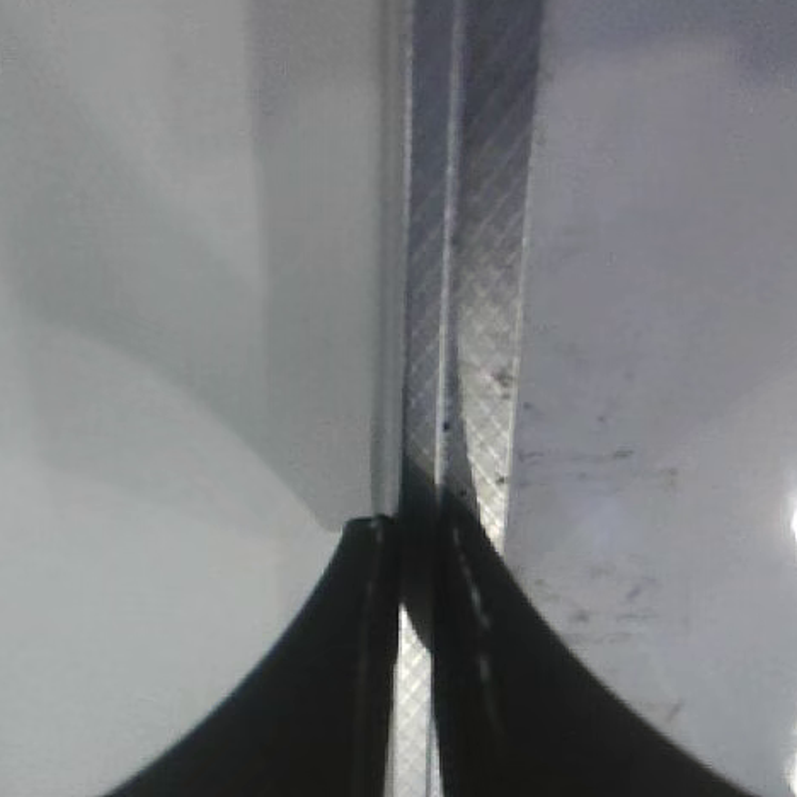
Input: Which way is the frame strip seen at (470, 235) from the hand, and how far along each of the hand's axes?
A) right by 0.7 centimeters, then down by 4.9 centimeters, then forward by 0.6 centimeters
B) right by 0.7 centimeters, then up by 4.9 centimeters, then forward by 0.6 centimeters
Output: B
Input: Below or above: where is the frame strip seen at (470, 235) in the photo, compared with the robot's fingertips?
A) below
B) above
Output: B
